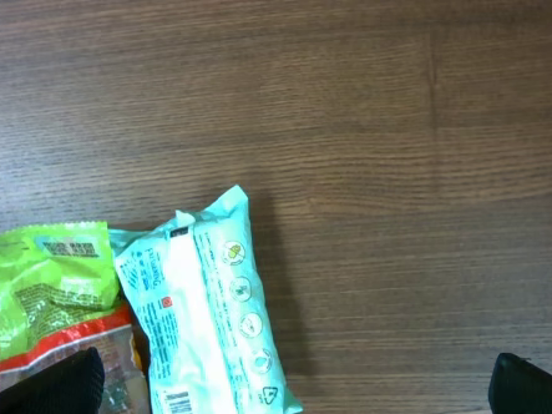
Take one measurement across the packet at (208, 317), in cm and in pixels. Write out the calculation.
Actual span ~ 6.4 cm
Edge pixels: (146, 333), (263, 303)
Apparent span = sqrt((263 - 146)**2 + (333 - 303)**2) = 121 px
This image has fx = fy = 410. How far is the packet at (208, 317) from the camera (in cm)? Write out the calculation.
Distance = focal length * actual span / apparent span = 410 * 6.4 / 121 = 21.7 cm
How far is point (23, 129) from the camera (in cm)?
24.0
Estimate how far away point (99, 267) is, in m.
0.22
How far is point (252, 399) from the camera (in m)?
0.20
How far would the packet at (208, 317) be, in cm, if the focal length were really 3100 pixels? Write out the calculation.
Distance = focal length * actual span / apparent span = 3100 * 6.4 / 121 = 164.0 cm
